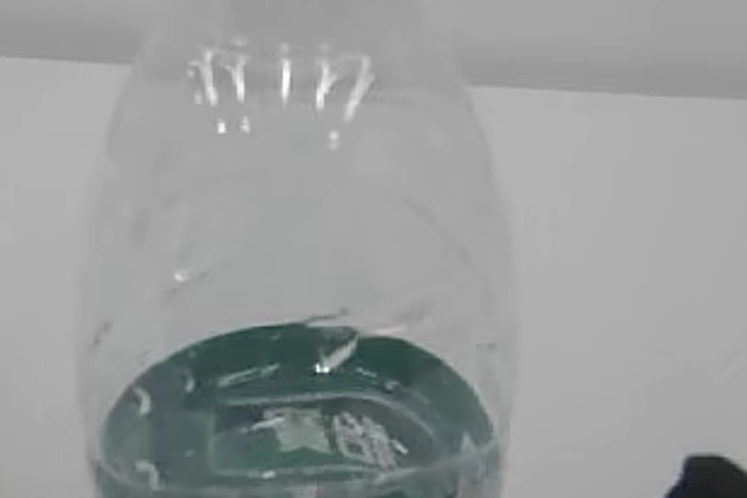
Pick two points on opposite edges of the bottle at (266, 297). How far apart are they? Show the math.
True size ≈ 12.3 cm
Edge pixels: (83, 297), (508, 297)
Size in the image = 508 - 83 = 425 px
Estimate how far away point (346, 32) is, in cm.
46.7
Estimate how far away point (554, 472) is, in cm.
28.2
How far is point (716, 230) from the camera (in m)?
0.36
